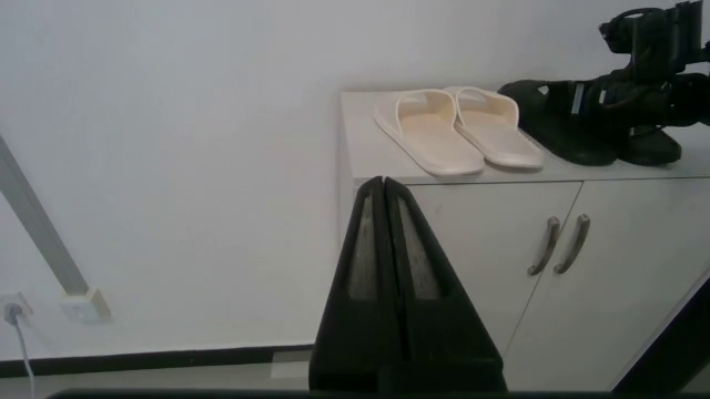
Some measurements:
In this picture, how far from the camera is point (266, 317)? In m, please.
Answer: That's 0.765m.
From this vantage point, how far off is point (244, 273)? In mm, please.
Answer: 687mm.
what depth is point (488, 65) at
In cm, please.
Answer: Its depth is about 53.5cm.
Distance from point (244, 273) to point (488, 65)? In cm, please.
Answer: The distance is about 55.6cm.
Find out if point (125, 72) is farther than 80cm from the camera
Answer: no
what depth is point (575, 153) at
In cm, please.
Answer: Somewhere near 35.4cm.
